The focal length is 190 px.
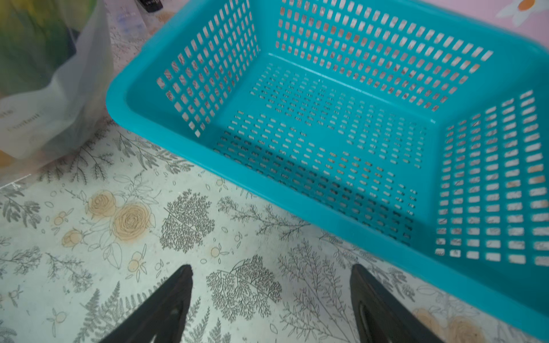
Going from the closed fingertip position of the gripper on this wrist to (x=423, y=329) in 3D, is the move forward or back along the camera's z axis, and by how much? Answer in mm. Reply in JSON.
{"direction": "back", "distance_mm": 36}

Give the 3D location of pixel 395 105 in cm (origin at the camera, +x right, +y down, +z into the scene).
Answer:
(18.6, -8.5, 28.9)

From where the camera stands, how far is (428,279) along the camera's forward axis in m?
0.11

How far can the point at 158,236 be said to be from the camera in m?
0.21

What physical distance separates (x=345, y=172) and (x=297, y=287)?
0.14 metres

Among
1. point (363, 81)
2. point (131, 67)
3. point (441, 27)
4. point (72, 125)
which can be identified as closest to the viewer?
point (131, 67)

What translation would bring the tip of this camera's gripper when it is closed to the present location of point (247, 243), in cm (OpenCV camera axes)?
(-2.5, 2.7, 11.5)

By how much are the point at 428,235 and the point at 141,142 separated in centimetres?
36.1

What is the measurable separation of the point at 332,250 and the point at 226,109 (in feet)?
0.70

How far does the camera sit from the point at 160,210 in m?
0.22

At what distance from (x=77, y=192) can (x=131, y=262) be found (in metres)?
0.10

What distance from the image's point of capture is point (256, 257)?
0.20 m

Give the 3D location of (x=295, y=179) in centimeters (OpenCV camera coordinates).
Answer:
(3.0, 1.5, 23.7)

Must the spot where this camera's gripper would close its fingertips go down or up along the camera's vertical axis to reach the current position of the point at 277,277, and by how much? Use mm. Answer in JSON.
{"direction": "down", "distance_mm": 57}

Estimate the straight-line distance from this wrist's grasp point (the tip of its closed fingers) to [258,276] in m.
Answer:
0.12

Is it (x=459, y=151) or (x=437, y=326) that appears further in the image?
(x=459, y=151)

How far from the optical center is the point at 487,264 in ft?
0.54

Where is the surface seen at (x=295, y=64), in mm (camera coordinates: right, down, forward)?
(39, -153, 307)

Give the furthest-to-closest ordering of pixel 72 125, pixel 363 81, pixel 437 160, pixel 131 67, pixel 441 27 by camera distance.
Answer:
pixel 363 81
pixel 437 160
pixel 441 27
pixel 72 125
pixel 131 67

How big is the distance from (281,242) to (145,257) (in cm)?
14.2

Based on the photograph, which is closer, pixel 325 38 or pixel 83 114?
pixel 83 114

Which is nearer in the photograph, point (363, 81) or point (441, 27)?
point (441, 27)

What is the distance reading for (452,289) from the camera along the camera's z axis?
10.9 centimetres

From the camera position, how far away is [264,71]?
302mm

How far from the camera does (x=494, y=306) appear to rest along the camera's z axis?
4.18 inches

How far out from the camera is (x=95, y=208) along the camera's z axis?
8.40 inches

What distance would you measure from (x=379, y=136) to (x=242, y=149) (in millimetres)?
191
